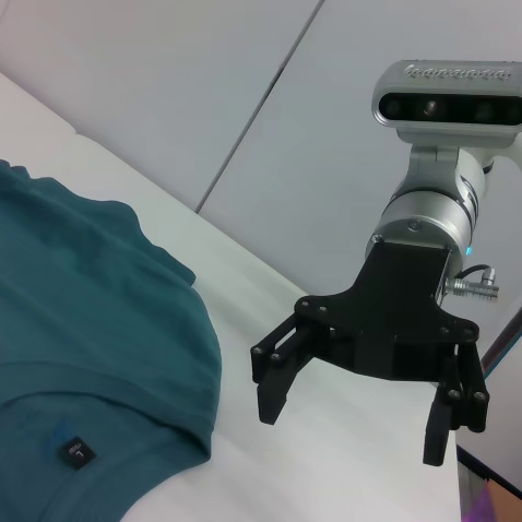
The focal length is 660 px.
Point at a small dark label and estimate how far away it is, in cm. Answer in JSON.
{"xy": [76, 453], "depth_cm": 33.4}
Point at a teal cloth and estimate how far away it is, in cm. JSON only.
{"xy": [60, 328], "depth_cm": 42.8}
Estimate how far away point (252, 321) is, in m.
0.65
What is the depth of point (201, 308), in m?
0.54
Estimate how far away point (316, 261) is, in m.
0.86
